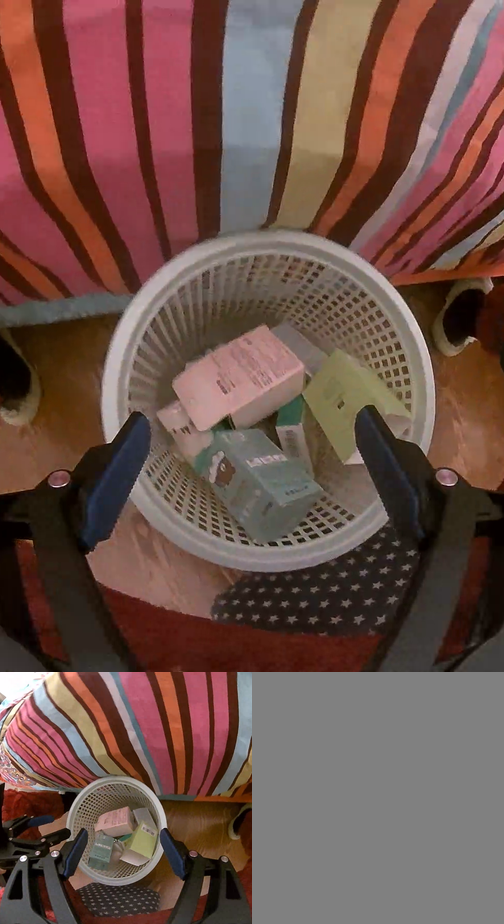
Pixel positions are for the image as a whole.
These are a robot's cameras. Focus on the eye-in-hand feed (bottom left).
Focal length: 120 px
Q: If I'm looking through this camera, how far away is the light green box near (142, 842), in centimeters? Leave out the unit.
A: 23.4
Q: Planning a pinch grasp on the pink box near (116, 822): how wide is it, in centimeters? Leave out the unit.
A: 7.3
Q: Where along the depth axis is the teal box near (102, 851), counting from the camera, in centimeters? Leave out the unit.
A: 25.2
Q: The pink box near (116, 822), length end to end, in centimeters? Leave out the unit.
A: 11.3
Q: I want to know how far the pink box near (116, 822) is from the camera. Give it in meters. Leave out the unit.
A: 0.297
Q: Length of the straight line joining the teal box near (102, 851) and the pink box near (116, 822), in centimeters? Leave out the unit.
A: 8.5
